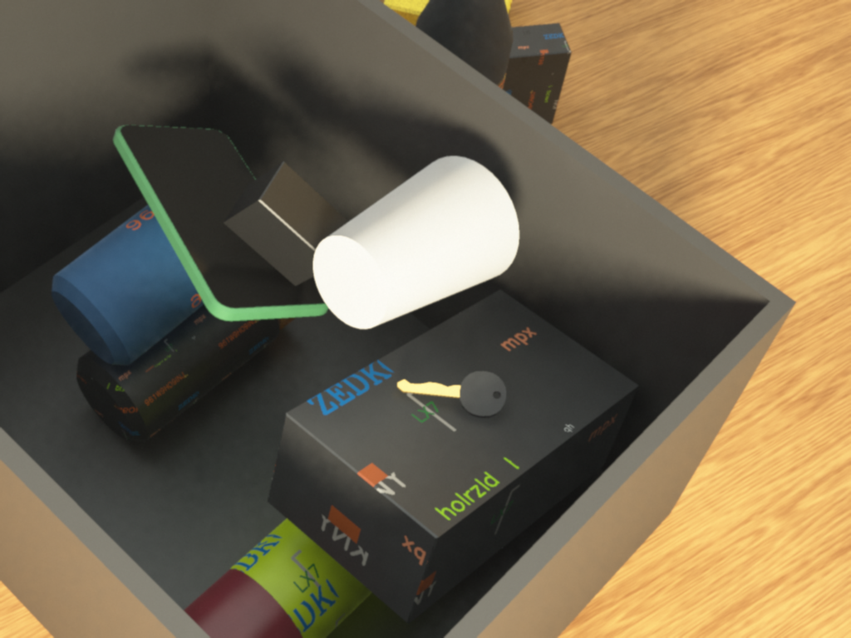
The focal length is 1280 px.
From the viewpoint of this photo, the phone at [194, 217] is 25 inches away.
The depth of the block at [284, 221] is 24 inches.
distance from the phone at [194, 217] to the cup at [418, 244] is roughly 5 inches
In this image, the depth of the point at [510, 168] is roughly 26 inches.
The estimated distance from the key at [467, 393] to the block at [284, 221] is 5 inches.
The cup at [418, 244] appears at a camera distance of 23 inches.
In the comparison between the point at [423, 280] and the point at [79, 375], the closer to the camera is the point at [423, 280].
The camera depth at the key at [467, 393] is 25 inches.
